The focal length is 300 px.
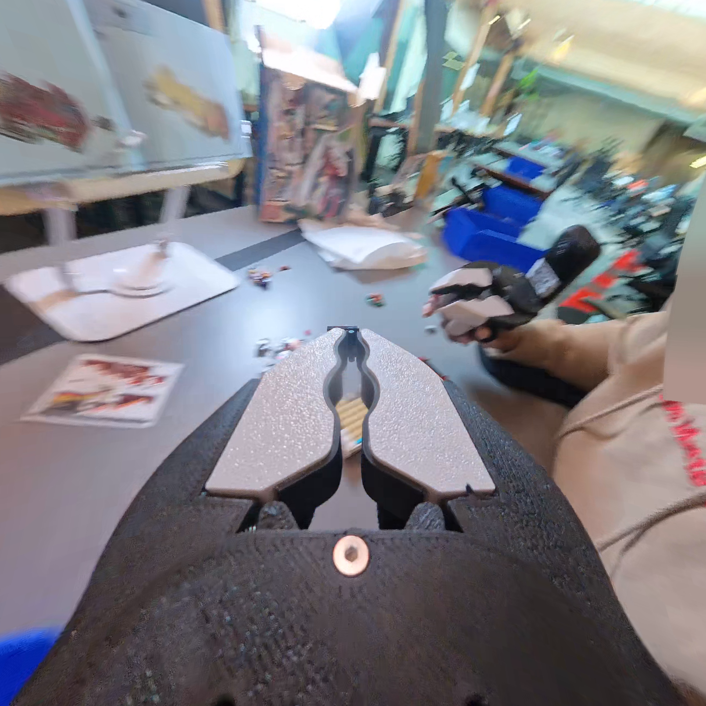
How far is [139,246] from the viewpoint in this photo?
1.574ft

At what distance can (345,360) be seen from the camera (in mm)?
128

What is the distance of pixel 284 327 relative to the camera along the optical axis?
43.4 cm

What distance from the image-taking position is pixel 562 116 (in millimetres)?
4952

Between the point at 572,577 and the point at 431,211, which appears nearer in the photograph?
the point at 572,577

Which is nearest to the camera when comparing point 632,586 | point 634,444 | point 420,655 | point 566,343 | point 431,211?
point 420,655

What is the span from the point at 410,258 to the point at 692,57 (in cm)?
677.1

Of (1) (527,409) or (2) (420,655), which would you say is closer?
(2) (420,655)

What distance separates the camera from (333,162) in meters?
0.65

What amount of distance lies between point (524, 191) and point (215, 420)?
3134mm

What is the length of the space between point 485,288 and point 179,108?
1.295 ft

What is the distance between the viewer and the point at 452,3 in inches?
191.74

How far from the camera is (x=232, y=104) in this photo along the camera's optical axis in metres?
0.39

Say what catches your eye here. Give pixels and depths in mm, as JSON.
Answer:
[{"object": "tan studded plate assembly", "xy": [349, 414], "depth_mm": 328}]

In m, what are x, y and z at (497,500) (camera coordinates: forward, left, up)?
(0.063, -0.031, -0.031)

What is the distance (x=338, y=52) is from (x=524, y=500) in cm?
89.6

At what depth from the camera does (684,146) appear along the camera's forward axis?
4374 mm

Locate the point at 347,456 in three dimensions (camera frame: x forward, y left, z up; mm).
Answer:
(301, 6, -106)
